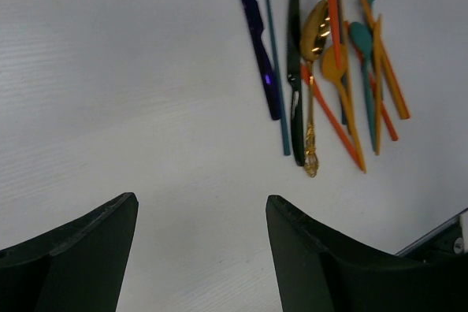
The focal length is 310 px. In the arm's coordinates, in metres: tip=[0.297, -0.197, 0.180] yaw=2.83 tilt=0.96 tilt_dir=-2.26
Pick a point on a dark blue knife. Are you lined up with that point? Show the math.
Dark blue knife: pixel (251, 10)
Going straight down, the gripper lands at: (128, 180)
Gap right in the picture ≈ 0.126 m
Gap up in the picture ≈ 0.180 m
Picture right, in the arm's axes = (cos(yaw), sin(yaw)) = (cos(2.83), sin(2.83)) = (-0.952, 0.307)
Picture up, in the arm's axes = (-sin(yaw), cos(yaw)) = (-0.307, -0.952)
Move = gap right * picture right + gap up * picture up = 0.126 * (-0.952, 0.307) + 0.180 * (-0.307, -0.952) = (-0.175, -0.133) m
Goal = tip + move = (0.297, -0.197) + (-0.175, -0.133) = (0.122, -0.330) m
Length of the move = sqrt((-0.175)^2 + (-0.133)^2) = 0.220 m
Lined up (within 0.02 m)? 0.220 >= 0.02, so no
